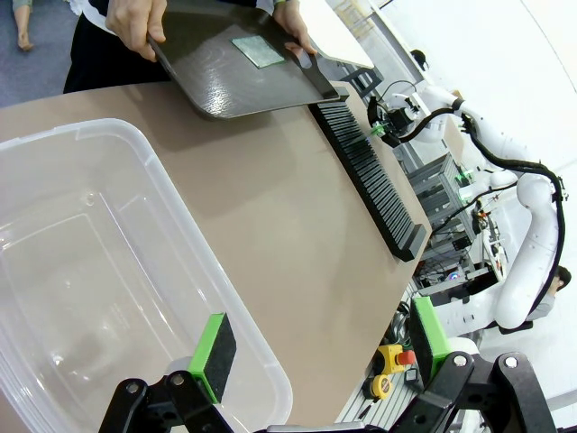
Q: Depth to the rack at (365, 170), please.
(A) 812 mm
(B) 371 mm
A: A
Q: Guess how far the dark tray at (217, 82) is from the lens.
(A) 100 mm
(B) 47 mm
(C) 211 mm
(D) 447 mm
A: D
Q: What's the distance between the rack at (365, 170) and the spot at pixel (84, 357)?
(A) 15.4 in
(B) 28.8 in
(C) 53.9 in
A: B
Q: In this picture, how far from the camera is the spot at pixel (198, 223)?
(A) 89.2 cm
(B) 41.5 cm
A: B
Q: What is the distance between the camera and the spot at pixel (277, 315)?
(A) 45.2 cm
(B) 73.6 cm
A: A
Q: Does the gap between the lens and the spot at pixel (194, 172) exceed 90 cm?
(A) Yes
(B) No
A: B
